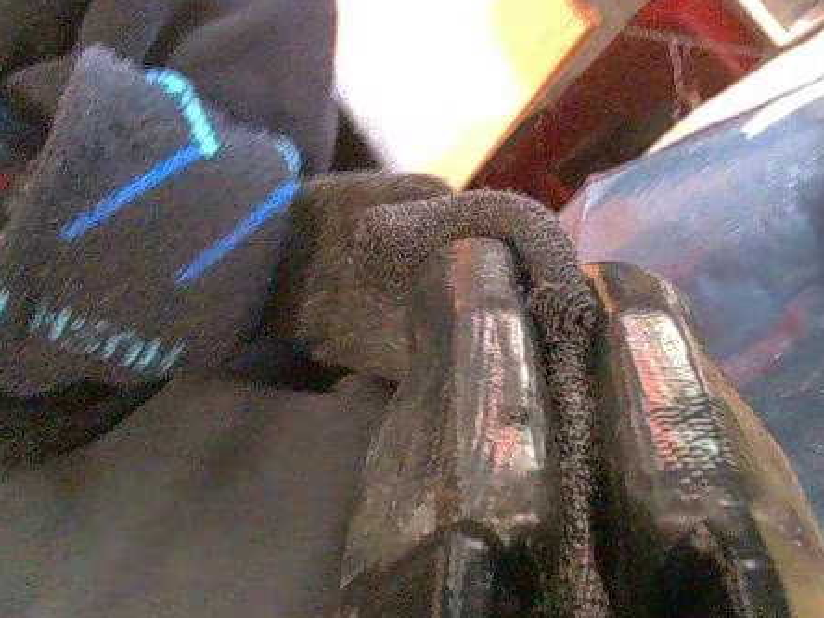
### Set the gripper width for the dark garment seen at (156,223): how wide is it in inches?
About 1.6 in

